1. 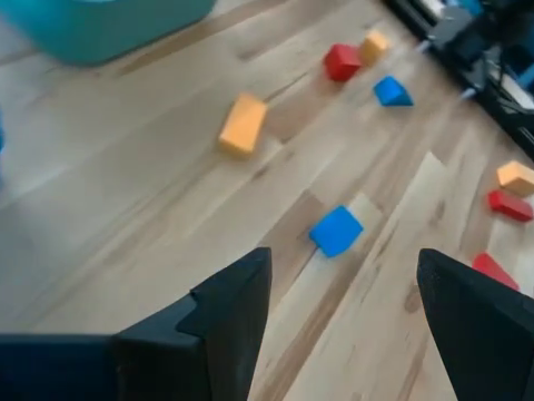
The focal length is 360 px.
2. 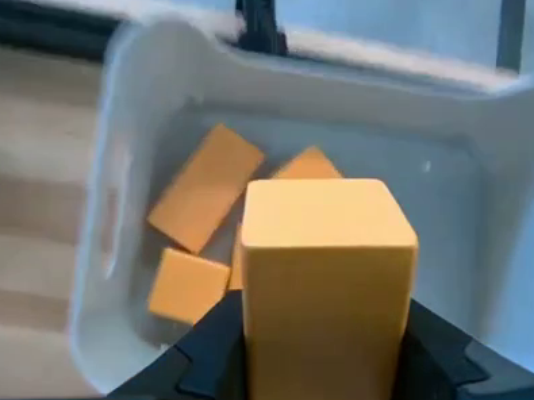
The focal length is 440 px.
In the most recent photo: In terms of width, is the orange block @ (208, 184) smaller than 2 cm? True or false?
false
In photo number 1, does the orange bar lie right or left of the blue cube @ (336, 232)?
left
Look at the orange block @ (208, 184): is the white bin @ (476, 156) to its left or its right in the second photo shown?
right
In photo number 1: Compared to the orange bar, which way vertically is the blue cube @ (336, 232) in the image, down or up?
down
